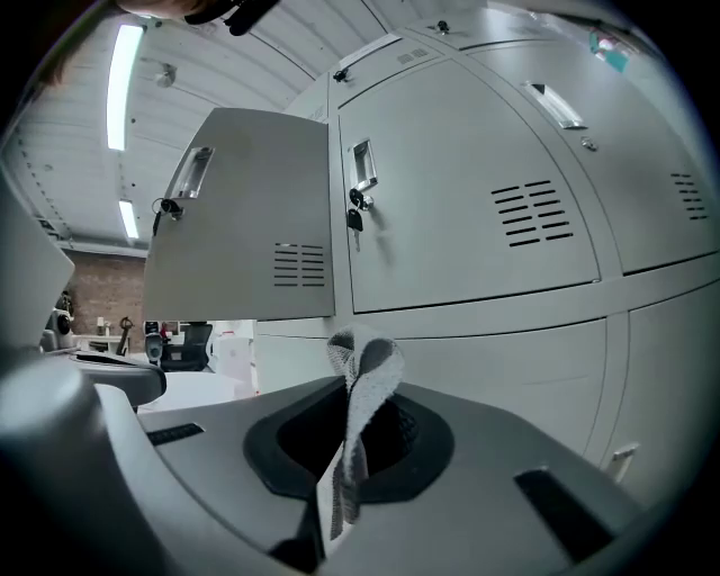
Q1. From the camera's point of view, is point x=216, y=288 more than 30 cm away? (yes/no)
A1. No.

Q2. So how far away from us is the key at pixel x=354, y=213 in this picture?
A2. Roughly 18.2 cm.

Q3. Could you check if point x=452, y=187 is closer to the camera than 28 cm? (yes/no)
A3. Yes.

Q4. Is it more than 20 cm from the camera to point x=462, y=342? (yes/no)
A4. No.

Q5. Is point x=377, y=164 more remote from the camera than point x=446, y=360? (yes/no)
A5. Yes.

